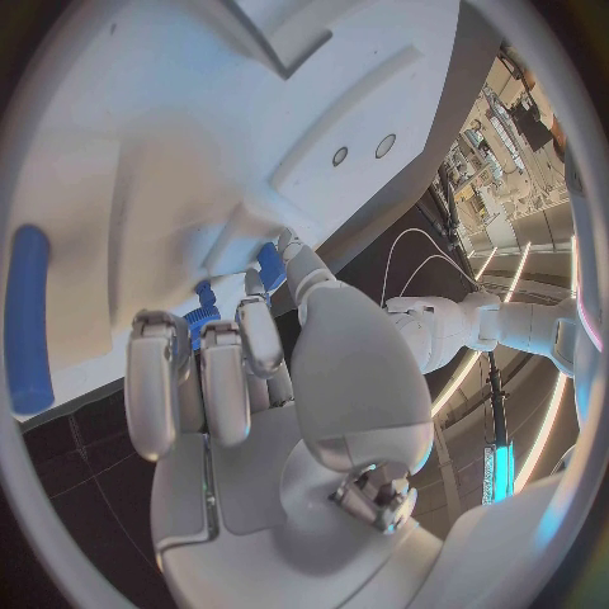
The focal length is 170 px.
Compare the depth of the spot at (272, 171) and the spot at (189, 301). Which is farther? Return JSON. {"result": "spot at (189, 301)"}
Does the camera see the spot at (173, 282) from a shorter distance than the spot at (161, 229)? Return JSON. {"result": false}
depth of the spot at (348, 230)
Report lengths in mm. Return JSON. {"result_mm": 264}
Tell me the distance from the viewpoint to the spot at (273, 254). Report lengths in mm. Return JSON. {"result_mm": 129}
What is the distance between the spot at (161, 229) and the spot at (348, 230), measured point to point? Report lengths in mm. Return JSON. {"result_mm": 258}
